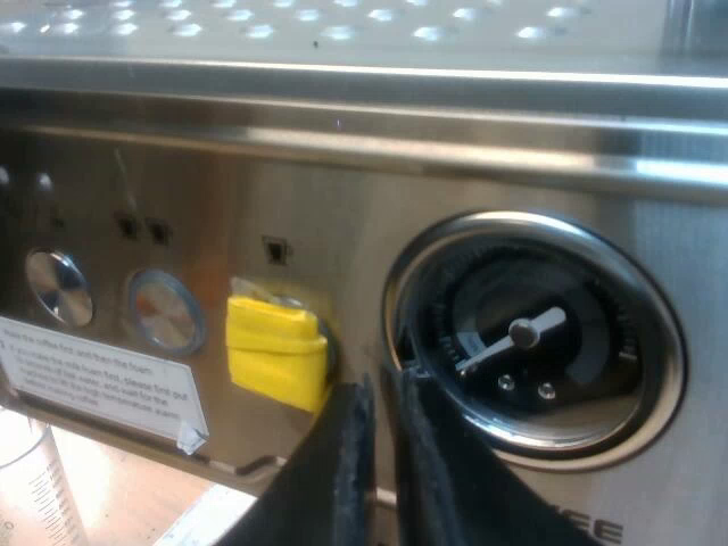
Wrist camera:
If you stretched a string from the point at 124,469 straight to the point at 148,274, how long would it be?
about 40.5 centimetres
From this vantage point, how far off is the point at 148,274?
about 13.8 centimetres
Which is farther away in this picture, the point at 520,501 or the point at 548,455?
the point at 548,455
